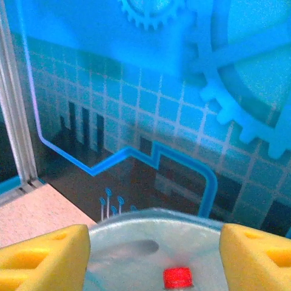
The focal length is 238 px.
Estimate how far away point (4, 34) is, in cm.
52.9
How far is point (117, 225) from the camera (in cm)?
22.2
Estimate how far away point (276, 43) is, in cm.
23.2
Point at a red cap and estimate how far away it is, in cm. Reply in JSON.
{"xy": [178, 277], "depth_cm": 24.4}
